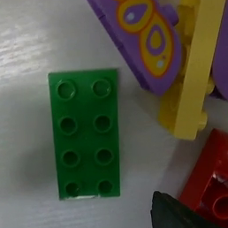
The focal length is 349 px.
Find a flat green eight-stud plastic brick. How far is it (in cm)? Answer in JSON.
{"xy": [83, 133], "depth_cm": 16.6}
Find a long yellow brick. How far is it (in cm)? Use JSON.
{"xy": [200, 50], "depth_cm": 13.5}
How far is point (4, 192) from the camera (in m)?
0.185
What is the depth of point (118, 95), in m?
0.170
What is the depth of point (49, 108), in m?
0.171
